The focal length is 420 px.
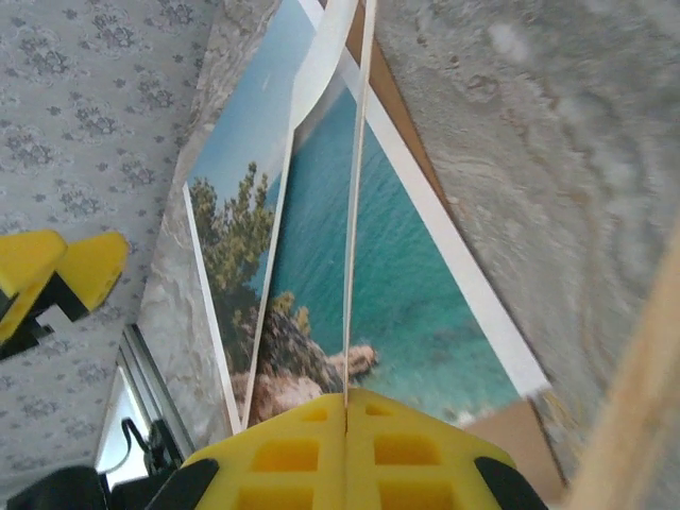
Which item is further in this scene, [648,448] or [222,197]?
[222,197]

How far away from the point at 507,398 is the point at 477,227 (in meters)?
0.090

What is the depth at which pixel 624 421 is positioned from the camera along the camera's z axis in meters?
0.163

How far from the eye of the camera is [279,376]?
347 millimetres

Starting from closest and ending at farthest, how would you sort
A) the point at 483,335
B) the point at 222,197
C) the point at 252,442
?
the point at 252,442, the point at 483,335, the point at 222,197

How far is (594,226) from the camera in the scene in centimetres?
18.7

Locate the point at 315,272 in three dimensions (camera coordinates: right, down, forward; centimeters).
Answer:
(-2.1, 1.3, 32.5)

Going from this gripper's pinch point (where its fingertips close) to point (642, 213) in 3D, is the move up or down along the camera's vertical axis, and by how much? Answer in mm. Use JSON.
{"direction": "up", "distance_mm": 53}

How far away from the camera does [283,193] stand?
0.368 meters

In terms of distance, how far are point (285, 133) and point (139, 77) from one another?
316mm

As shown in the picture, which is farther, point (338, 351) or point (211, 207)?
point (211, 207)

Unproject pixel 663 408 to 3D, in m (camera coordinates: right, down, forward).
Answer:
(0.122, 0.058, 0.155)

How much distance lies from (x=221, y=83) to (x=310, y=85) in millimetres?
188

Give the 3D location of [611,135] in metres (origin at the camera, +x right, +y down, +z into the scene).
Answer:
(0.122, -0.054, 0.185)

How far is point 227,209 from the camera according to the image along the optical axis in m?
0.443

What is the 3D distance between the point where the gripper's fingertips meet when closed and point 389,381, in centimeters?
17.6

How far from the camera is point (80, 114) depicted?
53.4 cm

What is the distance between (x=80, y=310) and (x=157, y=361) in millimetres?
264

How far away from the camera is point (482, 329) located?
0.219 m

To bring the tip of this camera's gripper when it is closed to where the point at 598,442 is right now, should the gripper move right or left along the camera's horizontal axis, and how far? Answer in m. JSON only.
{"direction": "right", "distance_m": 0.108}

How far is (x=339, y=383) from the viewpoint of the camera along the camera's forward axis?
29.4cm

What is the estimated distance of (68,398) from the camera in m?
0.675

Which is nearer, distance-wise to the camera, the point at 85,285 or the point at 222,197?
the point at 85,285

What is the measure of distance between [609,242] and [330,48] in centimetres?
25.8

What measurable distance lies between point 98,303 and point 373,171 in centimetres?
23.9

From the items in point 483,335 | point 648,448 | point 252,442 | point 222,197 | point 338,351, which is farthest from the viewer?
point 222,197

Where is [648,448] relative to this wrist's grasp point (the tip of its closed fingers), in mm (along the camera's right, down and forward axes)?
(118, 40, 67)
